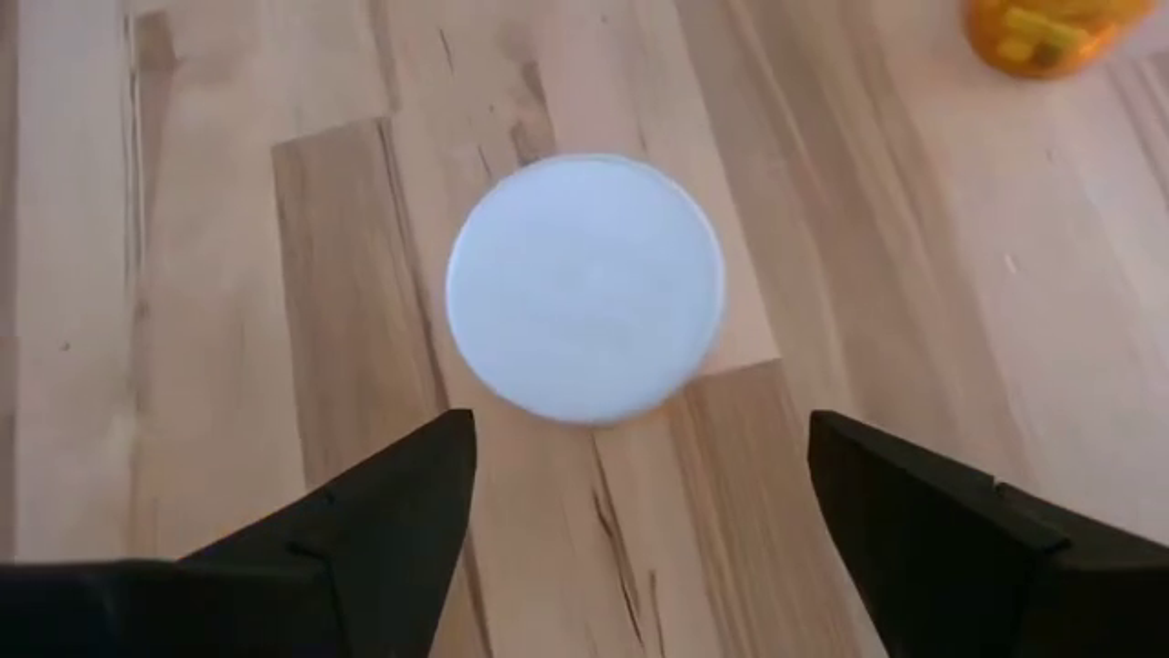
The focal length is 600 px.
Q1. To centre the bottle near x=1036, y=37, which direction would be counterproductive to pan, right or left?
A1. left

Q2. Which direction, right or left as seen in the image, should the white cap near x=587, y=280 be nudged to get it closer to the bottle near x=1036, y=37?
A2. right

Q3. Suppose a depth-based mist overlay is applied to the picture. Which of the bottle near x=1036, y=37 or the white cap near x=587, y=280 would be hidden less by the mist?
A3. the white cap

